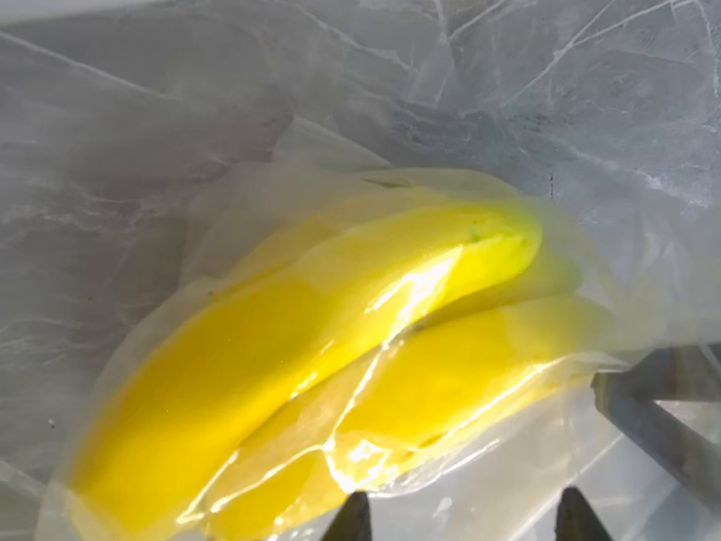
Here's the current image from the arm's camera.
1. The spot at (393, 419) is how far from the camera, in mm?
139 mm
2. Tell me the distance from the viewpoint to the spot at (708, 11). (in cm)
25.2 cm
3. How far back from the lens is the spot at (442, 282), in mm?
137 mm
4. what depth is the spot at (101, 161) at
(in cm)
18.6 cm
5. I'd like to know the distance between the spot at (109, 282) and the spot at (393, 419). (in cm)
11.6 cm
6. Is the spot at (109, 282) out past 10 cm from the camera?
Yep
